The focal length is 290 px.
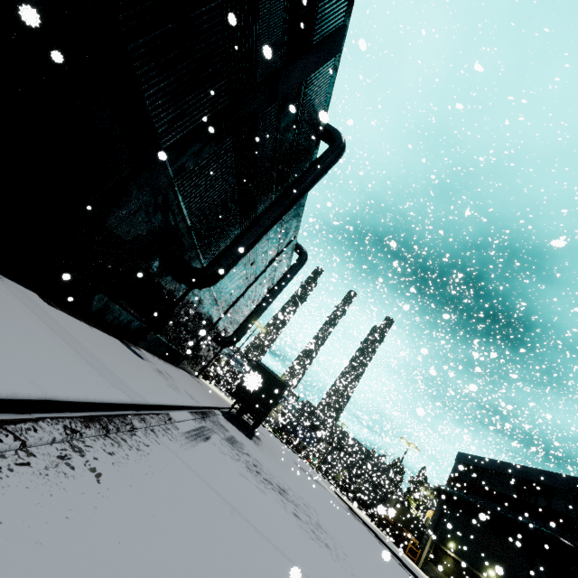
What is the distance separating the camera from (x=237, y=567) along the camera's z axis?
11.8 ft

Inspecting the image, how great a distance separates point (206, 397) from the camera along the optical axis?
1722cm

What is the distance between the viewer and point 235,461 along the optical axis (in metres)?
9.20

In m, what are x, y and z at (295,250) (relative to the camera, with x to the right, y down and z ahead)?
(0.69, -3.93, 29.61)

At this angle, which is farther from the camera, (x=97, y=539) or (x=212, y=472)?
(x=212, y=472)

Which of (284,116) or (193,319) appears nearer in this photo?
(284,116)

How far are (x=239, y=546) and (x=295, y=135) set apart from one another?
15587mm

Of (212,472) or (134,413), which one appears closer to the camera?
(134,413)

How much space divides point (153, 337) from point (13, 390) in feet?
42.8

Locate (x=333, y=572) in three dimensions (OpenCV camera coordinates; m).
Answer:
(1.01, 6.39, 6.52)

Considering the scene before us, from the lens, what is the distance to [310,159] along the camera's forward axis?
18281mm

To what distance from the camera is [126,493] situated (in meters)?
3.27

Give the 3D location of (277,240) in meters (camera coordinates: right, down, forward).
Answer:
(-0.93, -3.97, 23.72)

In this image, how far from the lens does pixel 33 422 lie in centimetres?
301

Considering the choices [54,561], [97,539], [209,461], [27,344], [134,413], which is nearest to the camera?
[54,561]

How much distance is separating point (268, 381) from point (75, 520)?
56.4 feet

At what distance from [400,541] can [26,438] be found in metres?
36.3

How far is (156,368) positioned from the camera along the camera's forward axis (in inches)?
487

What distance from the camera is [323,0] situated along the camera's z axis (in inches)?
400

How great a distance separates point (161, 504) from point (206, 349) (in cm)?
2287

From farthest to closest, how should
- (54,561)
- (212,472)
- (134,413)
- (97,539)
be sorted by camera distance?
(212,472), (134,413), (97,539), (54,561)

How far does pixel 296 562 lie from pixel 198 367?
77.3 feet

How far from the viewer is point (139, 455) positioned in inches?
172
